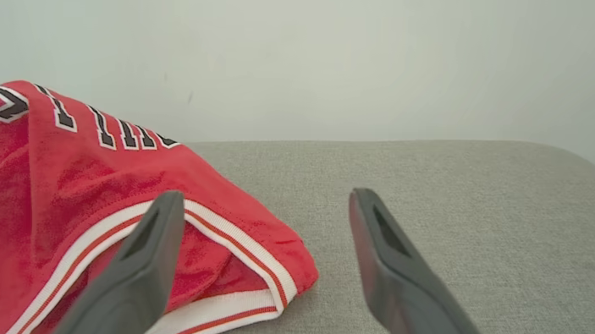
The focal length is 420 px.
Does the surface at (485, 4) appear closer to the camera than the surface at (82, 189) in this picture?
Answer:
No.
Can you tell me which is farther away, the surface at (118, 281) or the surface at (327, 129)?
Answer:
The surface at (327, 129) is further.
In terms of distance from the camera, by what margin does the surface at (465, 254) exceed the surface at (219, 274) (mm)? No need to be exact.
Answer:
Roughly 61 millimetres farther from the camera.
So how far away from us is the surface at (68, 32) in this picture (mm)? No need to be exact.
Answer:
Roughly 609 millimetres from the viewpoint.
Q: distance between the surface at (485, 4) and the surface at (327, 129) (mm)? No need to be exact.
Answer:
It's about 282 millimetres.
